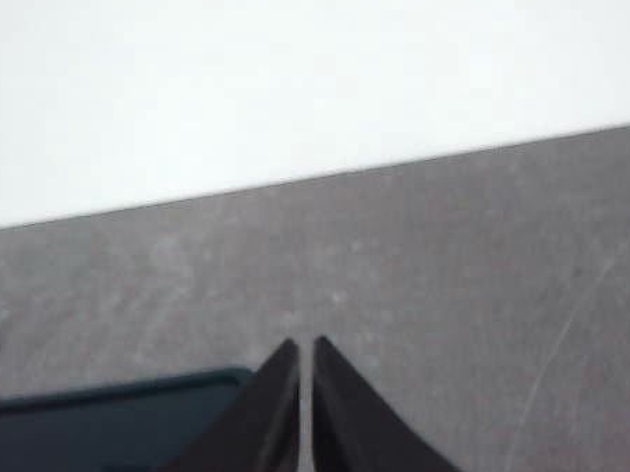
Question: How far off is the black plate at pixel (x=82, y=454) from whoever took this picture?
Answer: Its depth is about 40.8 cm.

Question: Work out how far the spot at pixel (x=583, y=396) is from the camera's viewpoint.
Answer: Around 37.7 cm.

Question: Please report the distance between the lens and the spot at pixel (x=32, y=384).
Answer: Around 49.2 cm.

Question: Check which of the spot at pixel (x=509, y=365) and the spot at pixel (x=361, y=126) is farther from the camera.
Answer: It would be the spot at pixel (x=361, y=126).

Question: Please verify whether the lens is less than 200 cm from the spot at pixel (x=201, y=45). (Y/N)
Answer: Y

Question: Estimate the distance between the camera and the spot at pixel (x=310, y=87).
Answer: Somewhere near 70.7 cm.

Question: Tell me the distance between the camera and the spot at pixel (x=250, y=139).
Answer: Estimated at 73.9 cm.

